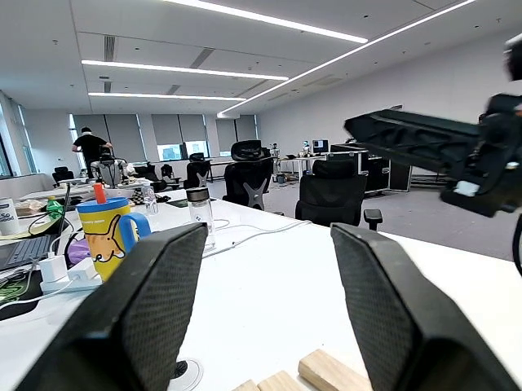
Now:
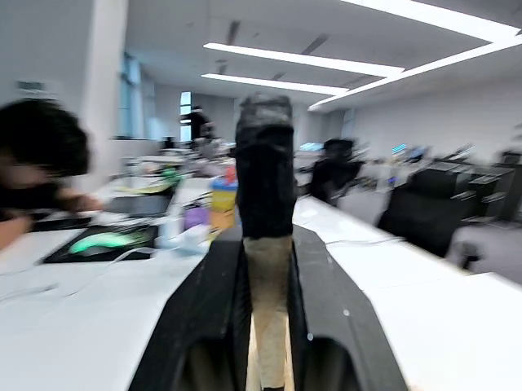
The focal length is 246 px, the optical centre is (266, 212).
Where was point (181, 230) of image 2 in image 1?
[67, 268]
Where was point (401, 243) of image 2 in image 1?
[308, 225]
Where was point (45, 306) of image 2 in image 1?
out of view
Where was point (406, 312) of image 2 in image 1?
[311, 284]
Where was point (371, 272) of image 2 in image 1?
[281, 257]
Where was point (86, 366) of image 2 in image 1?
out of view
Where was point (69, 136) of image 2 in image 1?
out of view
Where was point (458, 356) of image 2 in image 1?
hidden
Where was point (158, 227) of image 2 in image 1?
[40, 273]
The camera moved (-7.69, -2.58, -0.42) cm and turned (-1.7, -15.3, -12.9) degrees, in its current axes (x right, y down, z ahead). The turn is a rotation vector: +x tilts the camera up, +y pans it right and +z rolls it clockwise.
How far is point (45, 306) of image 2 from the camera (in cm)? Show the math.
Same point in image 1: out of view, so can't triangulate
Depth ≈ 41.5 cm
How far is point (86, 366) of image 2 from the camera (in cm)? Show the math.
Same point in image 1: out of view, so can't triangulate
Depth ≈ 31.4 cm
